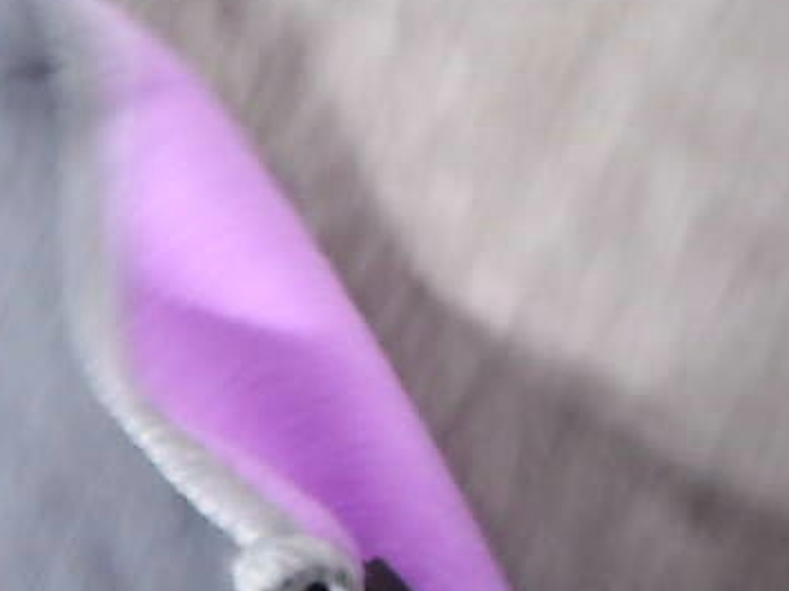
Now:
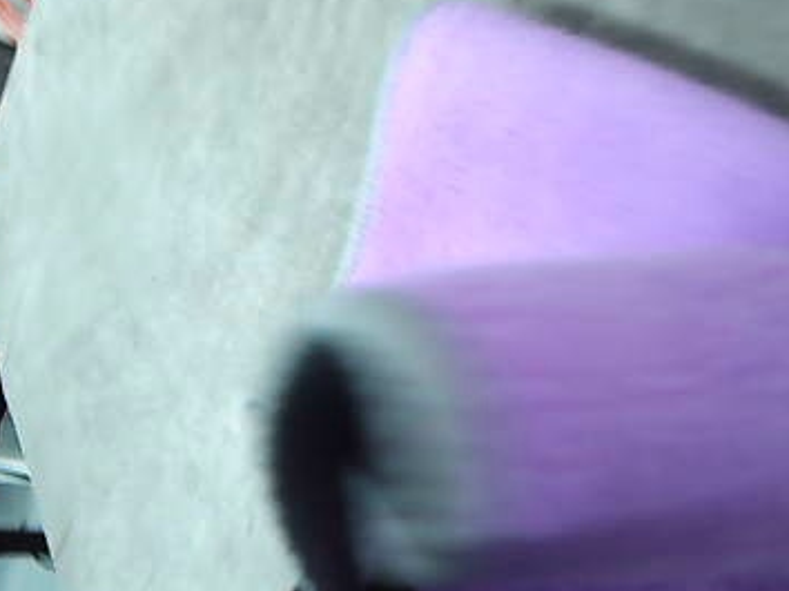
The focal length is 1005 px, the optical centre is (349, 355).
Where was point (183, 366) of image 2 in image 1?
out of view
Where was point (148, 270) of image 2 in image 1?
out of view
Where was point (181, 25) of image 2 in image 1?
out of view
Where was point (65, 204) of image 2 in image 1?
out of view
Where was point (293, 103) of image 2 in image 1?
out of view
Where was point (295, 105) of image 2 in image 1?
out of view
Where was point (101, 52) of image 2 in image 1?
out of view
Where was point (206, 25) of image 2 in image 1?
out of view
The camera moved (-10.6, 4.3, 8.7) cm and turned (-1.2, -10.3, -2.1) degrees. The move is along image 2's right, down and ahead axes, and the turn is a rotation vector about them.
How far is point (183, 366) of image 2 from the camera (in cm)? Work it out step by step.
In image 1: out of view, so can't triangulate
Depth ~ 33.9 cm
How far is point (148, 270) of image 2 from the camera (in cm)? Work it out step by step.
In image 1: out of view, so can't triangulate
Depth ~ 38.0 cm
